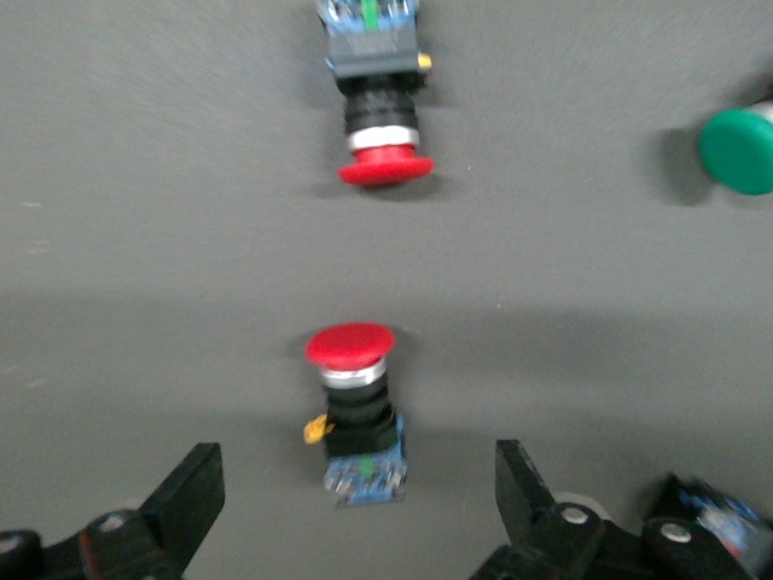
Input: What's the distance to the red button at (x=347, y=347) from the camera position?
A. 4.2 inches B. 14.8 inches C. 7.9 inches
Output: C
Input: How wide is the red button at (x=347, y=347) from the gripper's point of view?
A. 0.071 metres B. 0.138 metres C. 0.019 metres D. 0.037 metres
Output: D
